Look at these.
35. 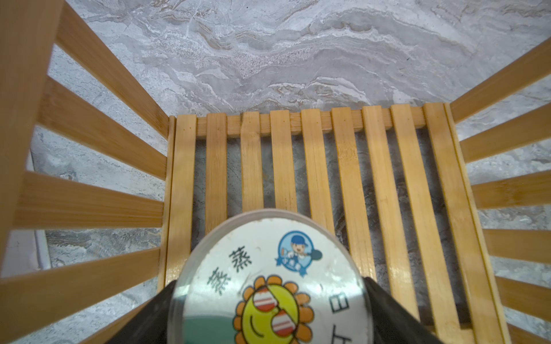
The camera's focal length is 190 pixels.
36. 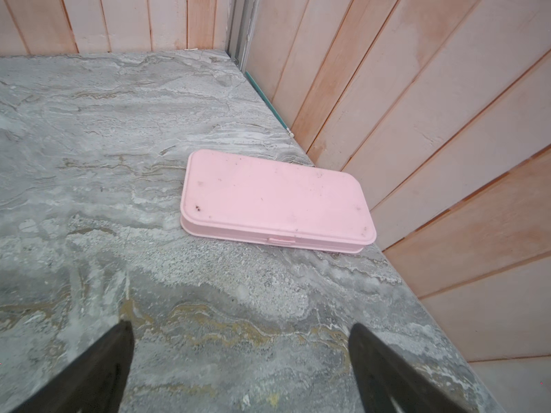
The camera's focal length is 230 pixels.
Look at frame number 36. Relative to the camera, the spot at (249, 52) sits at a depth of 18.7 inches.
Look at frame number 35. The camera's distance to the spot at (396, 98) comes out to 8.4 inches.
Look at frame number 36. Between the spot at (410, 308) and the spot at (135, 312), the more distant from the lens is the spot at (410, 308).
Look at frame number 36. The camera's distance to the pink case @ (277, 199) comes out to 9.7 inches.
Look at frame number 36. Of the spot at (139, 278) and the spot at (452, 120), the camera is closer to the spot at (139, 278).
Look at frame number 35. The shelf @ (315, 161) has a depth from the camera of 7.1 inches.
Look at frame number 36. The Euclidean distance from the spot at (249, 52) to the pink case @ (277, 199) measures 14.8 inches.
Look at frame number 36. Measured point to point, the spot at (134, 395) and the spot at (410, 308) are 10.4 inches apart.
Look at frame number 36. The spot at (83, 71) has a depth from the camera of 11.8 inches.
